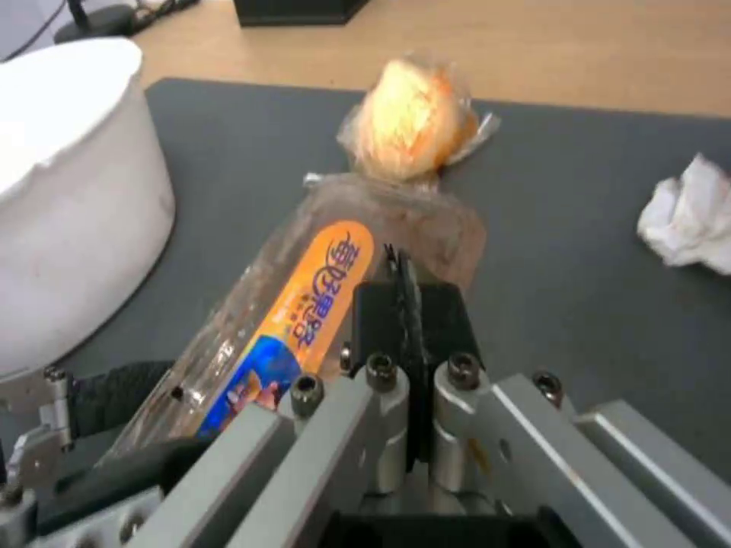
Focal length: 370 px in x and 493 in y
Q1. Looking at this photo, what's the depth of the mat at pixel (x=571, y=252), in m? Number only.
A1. 0.214

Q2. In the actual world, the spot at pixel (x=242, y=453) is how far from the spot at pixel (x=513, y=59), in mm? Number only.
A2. 390

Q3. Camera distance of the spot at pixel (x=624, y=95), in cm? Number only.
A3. 29.8

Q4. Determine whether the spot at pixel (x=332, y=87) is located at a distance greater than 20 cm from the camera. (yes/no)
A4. Yes.

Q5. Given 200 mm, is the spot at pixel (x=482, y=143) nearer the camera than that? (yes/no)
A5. No.

